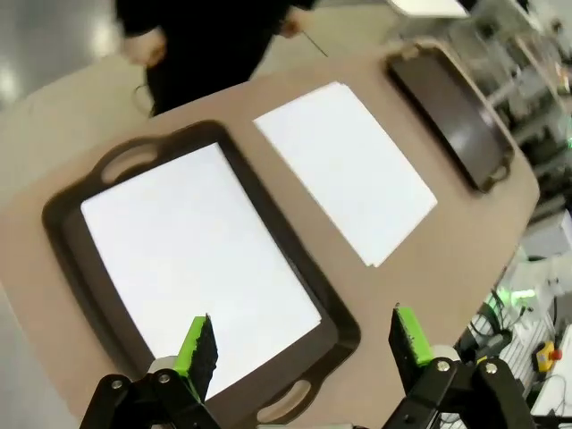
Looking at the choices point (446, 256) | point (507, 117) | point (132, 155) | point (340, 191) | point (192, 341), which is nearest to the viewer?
point (192, 341)

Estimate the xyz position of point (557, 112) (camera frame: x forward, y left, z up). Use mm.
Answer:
(1620, -1906, 830)

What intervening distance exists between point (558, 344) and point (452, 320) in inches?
31.30

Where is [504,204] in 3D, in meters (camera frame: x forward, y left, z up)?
(0.694, -0.546, 0.062)

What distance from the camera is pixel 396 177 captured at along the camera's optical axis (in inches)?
22.52

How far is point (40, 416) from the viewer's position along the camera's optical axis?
0.848 meters

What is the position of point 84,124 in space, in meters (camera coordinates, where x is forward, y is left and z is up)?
(1.268, 0.985, 0.497)

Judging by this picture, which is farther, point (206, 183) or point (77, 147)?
point (77, 147)

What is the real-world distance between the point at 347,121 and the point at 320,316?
0.351m

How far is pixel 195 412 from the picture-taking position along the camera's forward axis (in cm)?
7.6

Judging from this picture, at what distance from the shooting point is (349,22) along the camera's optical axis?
210.9 cm

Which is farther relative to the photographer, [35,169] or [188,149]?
[35,169]

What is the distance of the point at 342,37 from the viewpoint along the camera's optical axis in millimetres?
2016

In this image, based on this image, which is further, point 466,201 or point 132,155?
point 466,201

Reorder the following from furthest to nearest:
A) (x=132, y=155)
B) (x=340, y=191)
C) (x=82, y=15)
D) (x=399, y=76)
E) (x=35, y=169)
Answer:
1. (x=82, y=15)
2. (x=35, y=169)
3. (x=399, y=76)
4. (x=340, y=191)
5. (x=132, y=155)

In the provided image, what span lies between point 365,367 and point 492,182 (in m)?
0.527

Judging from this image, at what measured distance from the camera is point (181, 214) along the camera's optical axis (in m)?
0.415

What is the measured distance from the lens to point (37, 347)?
30.0cm

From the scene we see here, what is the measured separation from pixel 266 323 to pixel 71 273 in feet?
0.869

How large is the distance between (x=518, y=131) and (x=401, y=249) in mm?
2104

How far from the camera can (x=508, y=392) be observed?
72 millimetres

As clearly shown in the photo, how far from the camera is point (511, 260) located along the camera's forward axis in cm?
83.6

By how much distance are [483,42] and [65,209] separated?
187.41 inches
